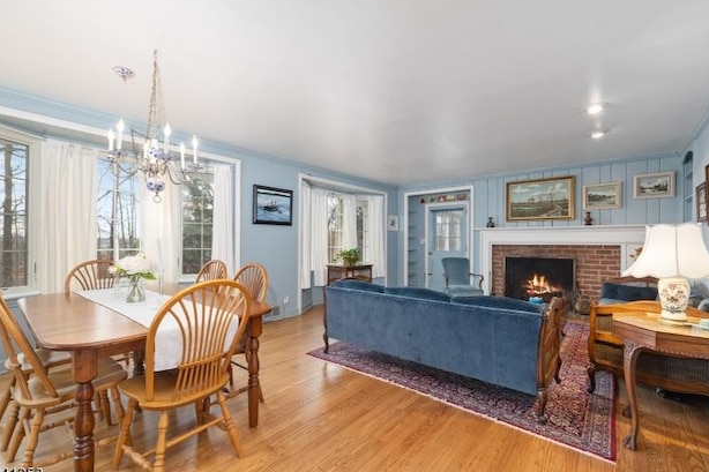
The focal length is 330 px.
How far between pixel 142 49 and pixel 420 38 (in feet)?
5.52

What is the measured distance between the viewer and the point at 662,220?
4.45m

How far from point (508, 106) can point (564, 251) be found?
3.26 m

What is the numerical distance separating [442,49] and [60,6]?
6.73 ft

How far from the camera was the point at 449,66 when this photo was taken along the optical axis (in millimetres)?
2207

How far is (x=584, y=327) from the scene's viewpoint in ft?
14.1

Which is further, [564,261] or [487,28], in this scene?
[564,261]

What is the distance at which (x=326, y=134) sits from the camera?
362 cm

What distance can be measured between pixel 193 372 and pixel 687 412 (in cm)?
307

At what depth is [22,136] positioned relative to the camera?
9.41 ft

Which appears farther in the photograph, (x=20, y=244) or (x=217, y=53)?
(x=20, y=244)

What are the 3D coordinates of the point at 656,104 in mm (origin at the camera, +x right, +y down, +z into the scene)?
(2527, -1101, 2801)

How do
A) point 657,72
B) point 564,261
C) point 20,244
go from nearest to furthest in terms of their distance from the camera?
point 657,72 → point 20,244 → point 564,261

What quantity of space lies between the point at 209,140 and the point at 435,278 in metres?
4.96

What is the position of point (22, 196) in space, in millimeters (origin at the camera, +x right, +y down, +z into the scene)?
(-2976, -351, 2918)

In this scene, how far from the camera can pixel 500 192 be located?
5.72 meters

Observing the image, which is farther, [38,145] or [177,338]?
[38,145]

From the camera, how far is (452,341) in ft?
7.89

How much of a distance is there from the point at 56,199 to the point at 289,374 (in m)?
2.63

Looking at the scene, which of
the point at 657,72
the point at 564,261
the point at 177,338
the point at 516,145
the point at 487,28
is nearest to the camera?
the point at 177,338

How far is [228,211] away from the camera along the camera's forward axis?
4.08m

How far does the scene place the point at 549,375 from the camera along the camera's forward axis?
2.18m

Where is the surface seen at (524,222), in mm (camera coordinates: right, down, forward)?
(2811, -226, 5482)
